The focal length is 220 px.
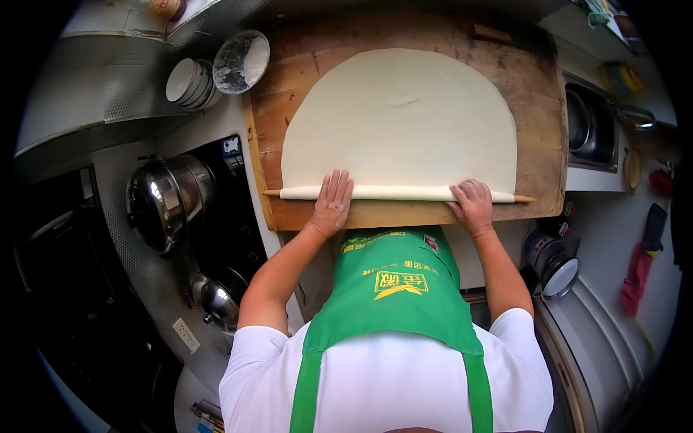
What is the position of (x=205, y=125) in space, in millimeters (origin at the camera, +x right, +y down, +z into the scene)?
(-526, -323, 635)

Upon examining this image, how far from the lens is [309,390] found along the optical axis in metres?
0.181

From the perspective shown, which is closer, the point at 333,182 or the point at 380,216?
the point at 333,182

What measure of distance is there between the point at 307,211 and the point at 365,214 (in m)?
0.165

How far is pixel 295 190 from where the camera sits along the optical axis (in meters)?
0.576

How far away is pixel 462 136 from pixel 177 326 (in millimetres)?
1311

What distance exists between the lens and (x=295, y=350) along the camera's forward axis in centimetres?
25.0

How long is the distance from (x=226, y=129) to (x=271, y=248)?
44.9cm

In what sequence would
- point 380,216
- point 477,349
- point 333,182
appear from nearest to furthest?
point 477,349 → point 333,182 → point 380,216

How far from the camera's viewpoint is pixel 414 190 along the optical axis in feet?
1.780

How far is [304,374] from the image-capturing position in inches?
8.05

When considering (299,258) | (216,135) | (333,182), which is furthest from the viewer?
(216,135)

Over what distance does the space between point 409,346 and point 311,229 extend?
384mm

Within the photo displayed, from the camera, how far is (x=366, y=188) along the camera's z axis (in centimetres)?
55.2

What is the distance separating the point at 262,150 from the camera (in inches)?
23.18

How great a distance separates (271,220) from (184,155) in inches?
19.16

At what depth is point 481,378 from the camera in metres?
0.162

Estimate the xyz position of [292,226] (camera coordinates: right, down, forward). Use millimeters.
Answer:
(-175, 35, 664)

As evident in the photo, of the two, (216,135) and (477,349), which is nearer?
(477,349)

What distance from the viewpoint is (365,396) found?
0.159 m

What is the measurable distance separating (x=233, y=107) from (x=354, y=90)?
413mm

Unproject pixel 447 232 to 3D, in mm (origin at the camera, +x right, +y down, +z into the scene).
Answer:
(757, 140, 1616)
